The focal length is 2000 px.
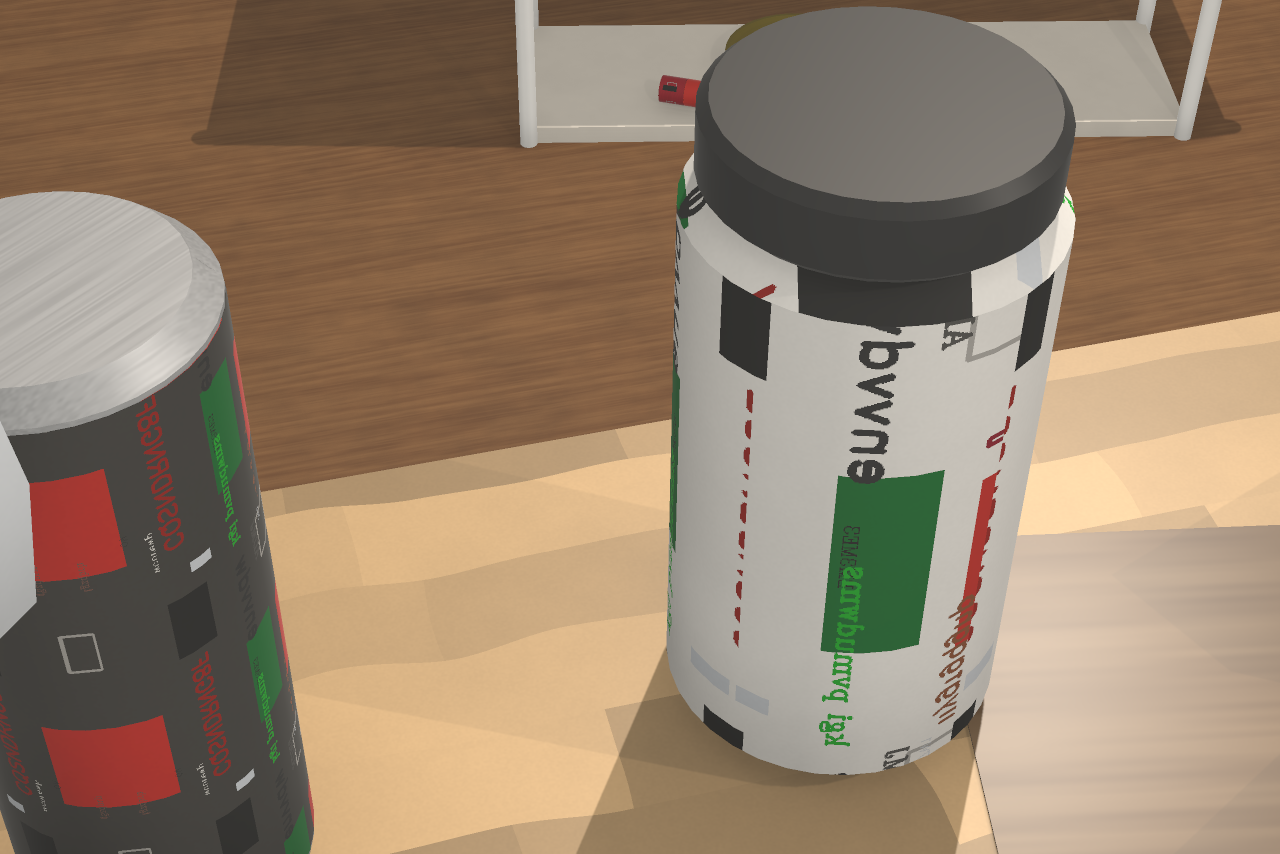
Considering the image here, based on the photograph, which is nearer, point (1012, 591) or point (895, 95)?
point (895, 95)

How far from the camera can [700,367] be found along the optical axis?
0.333 metres

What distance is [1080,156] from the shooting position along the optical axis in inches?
74.78

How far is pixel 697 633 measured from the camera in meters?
0.375

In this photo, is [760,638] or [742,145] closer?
[742,145]

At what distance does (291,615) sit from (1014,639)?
150 mm

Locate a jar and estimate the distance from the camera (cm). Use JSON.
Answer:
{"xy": [858, 377], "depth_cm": 31.3}

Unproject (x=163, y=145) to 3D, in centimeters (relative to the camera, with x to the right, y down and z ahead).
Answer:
(-45.3, -26.8, 190.3)

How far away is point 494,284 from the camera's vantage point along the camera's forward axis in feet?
5.736

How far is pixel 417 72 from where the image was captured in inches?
78.78

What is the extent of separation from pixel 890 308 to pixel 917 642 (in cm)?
7.7

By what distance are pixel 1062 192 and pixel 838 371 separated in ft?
0.148

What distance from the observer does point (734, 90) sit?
0.318 meters

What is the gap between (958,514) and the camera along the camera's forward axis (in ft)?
1.110

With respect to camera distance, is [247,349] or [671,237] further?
[671,237]

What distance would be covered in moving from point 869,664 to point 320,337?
1.376 metres

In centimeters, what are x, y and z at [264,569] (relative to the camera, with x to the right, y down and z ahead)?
(-6.0, 2.3, 32.0)

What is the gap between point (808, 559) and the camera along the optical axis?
1.122 feet
